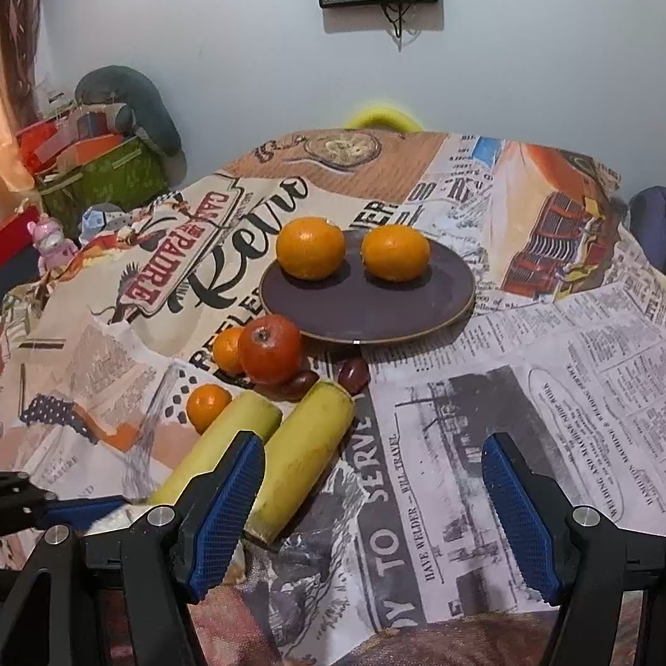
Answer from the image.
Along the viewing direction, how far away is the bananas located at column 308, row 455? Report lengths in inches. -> Around 8.2in.
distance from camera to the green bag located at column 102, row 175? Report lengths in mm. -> 1121mm or so.
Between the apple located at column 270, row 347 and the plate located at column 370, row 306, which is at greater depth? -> The plate is deeper.
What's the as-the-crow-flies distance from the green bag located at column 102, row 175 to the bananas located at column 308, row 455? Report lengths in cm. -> Just about 153.3cm.
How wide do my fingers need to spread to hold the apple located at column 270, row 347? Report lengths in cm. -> Around 4.7cm, I'd say.
